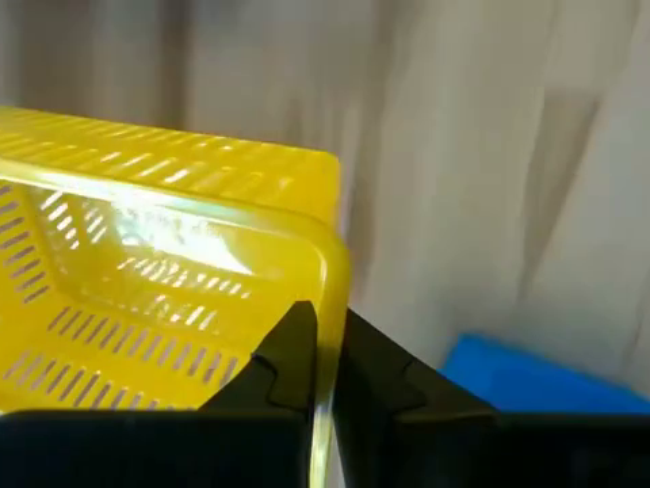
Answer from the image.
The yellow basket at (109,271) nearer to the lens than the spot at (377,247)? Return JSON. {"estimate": true}
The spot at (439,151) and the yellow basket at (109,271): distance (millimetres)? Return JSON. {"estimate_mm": 182}
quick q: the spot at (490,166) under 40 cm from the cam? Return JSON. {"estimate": true}
